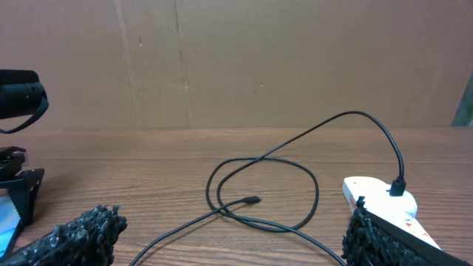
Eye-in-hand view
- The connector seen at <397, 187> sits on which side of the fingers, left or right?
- Right
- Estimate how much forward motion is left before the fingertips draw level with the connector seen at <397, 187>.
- 6 inches
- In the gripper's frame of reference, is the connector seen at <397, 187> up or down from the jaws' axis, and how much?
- Down: 4 inches
